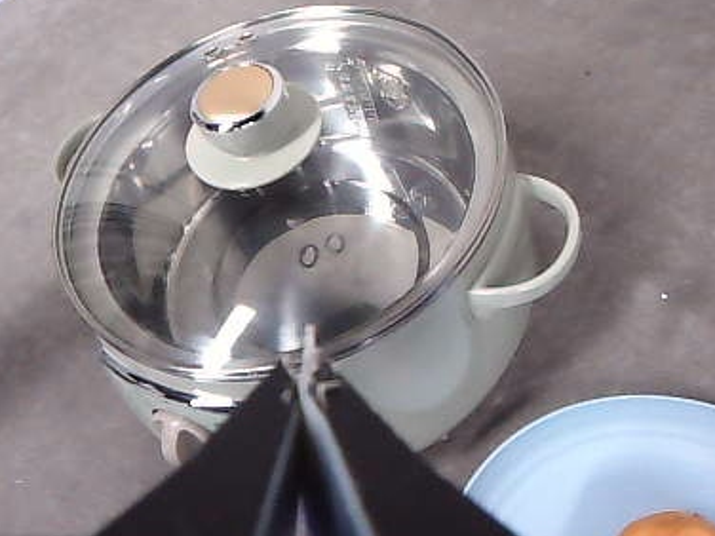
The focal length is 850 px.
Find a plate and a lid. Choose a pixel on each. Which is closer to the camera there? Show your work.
Plate: at (596, 464), depth ≈ 43.1 cm
Lid: at (362, 149), depth ≈ 51.9 cm
Depths: 43.1 < 51.9
Closer: plate
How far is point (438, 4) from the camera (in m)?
0.690
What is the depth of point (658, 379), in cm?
45.8
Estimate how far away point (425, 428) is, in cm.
43.2
